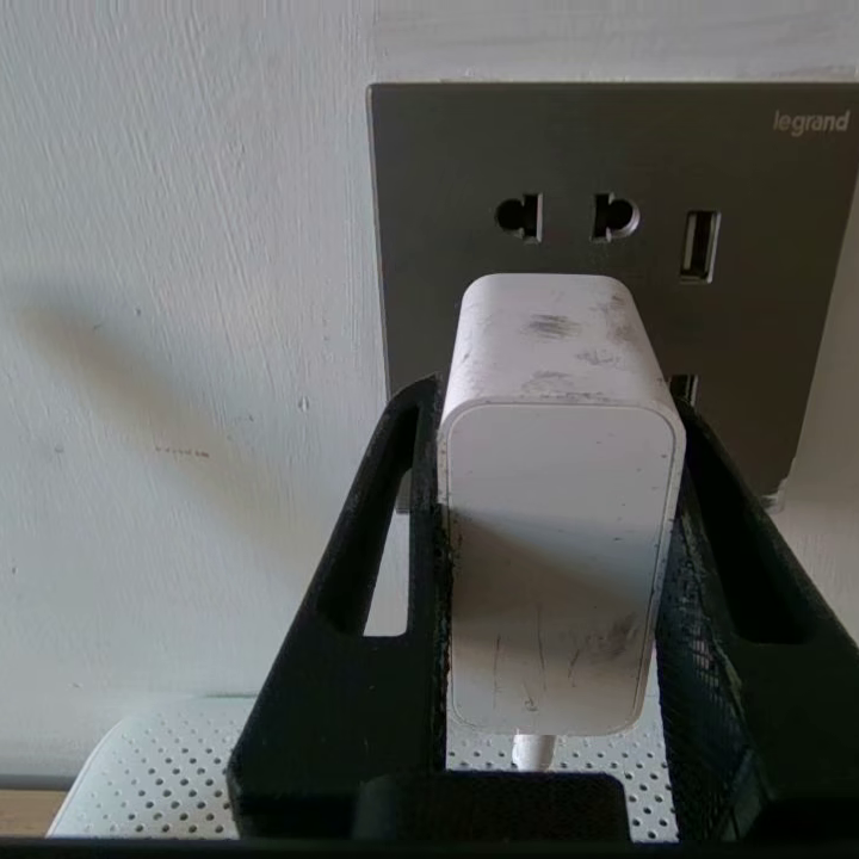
Q: how wide the white adapter is (centimetres)?
A: 2.9 cm wide.
Q: longest dimension the white adapter
In centimetres, please.
A: Roughly 6.9 cm at its longest.
Q: Which is closer to the camera if you compare the white adapter and the wall socket?
A: It's the white adapter.
